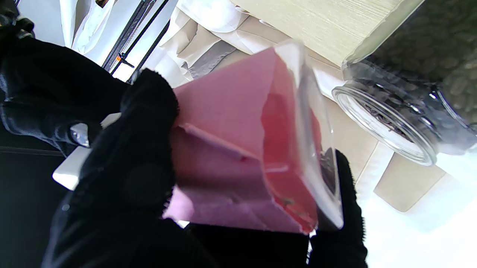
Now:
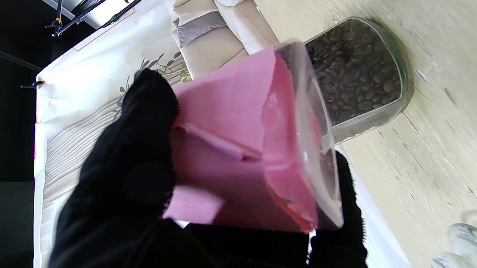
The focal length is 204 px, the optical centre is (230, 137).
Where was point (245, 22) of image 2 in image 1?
[254, 38]
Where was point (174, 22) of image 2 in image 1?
[183, 66]
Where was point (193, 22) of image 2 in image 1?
[202, 59]
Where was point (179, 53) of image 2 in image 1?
hidden
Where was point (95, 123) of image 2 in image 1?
hidden
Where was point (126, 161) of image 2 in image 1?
on the gripper
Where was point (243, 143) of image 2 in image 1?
moved
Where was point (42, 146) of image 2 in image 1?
hidden
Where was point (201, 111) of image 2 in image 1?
moved
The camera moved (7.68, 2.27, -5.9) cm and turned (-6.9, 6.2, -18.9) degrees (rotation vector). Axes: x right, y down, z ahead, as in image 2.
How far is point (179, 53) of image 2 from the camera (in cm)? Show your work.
In image 1: hidden, so can't triangulate
Depth ≈ 77.0 cm
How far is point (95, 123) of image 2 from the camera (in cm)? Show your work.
In image 1: hidden, so can't triangulate
Depth ≈ 81.9 cm
